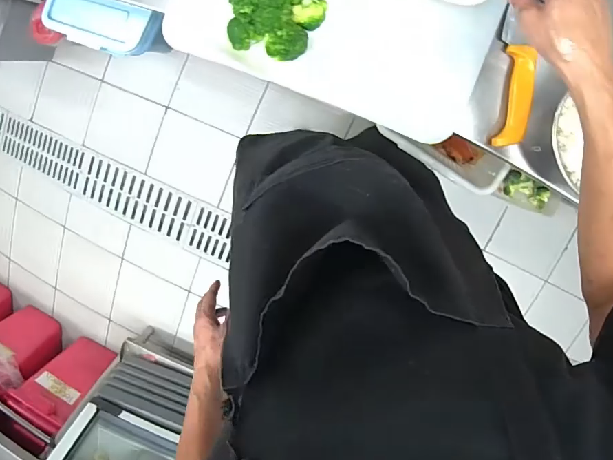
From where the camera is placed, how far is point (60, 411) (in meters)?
1.230

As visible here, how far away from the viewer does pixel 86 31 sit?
899mm

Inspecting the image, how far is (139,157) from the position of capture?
144.7 centimetres

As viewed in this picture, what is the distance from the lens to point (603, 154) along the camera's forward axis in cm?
27.4

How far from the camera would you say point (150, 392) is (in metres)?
1.315

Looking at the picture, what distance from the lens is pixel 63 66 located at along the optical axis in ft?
4.501

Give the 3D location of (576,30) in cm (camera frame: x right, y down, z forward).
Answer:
(20.7, -15.9, 25.4)

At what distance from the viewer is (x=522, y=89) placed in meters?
0.462

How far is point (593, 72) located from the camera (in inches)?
9.98

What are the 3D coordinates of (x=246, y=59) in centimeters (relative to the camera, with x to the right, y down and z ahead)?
(-7.4, -19.9, 46.5)

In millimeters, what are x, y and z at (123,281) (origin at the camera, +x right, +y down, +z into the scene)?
(-755, 205, 1613)

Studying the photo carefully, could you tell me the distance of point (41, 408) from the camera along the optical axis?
1.182 m

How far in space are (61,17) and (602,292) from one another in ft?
4.195

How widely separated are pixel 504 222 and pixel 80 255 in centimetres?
167.8
